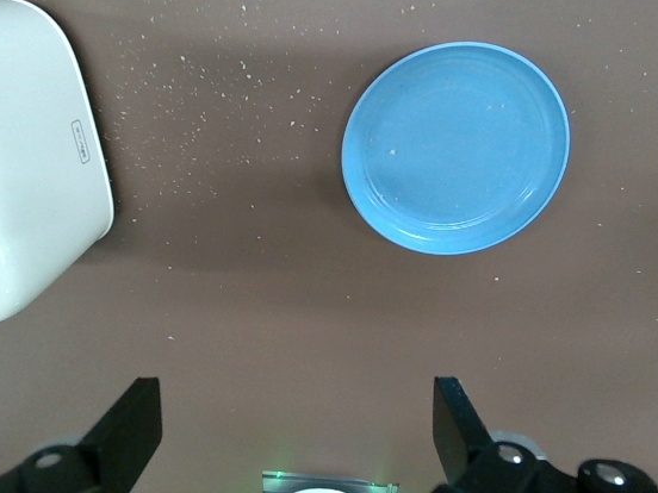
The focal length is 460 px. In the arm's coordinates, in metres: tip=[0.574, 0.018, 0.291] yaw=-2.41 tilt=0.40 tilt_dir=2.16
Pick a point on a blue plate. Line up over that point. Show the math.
Blue plate: at (455, 148)
Where the gripper would land: (334, 129)
Error right in the picture ≈ 0.111 m
Error up in the picture ≈ -0.015 m
Picture right, in the arm's axes = (cos(yaw), sin(yaw)) = (cos(-2.41), sin(-2.41)) = (-0.744, -0.668)
Picture up, in the arm's axes = (-sin(yaw), cos(yaw)) = (0.668, -0.744)
Move = error right × picture right + error up × picture up = 0.111 × (-0.744, -0.668) + (-0.015) × (0.668, -0.744) = (-0.093, -0.063) m
New position = tip + move = (0.574, 0.018) + (-0.093, -0.063) = (0.481, -0.045) m
Length of the move = √((-0.093)² + (-0.063)²) = 0.112 m
Lined up before moving (within 0.02 m)? 0.112 ≥ 0.02, so no
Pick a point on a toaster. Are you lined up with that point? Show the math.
Toaster: at (16, 161)
Where the gripper would land: (334, 129)
Error right in the picture ≈ -0.218 m
Error up in the picture ≈ 0.017 m, after correcting for the viewing angle (in raw pixels, the point is below the landing spot)
Picture right, in the arm's axes = (cos(yaw), sin(yaw)) = (cos(-2.41), sin(-2.41)) = (-0.744, -0.668)
Picture up, in the arm's axes = (-sin(yaw), cos(yaw)) = (0.668, -0.744)
Move = error right × picture right + error up × picture up = -0.218 × (-0.744, -0.668) + 0.017 × (0.668, -0.744) = (0.174, 0.133) m
New position = tip + move = (0.574, 0.018) + (0.174, 0.133) = (0.748, 0.151) m
Length of the move = √(0.174² + 0.133²) = 0.219 m
Lined up (within 0.02 m)? 0.219 ≥ 0.02, so no
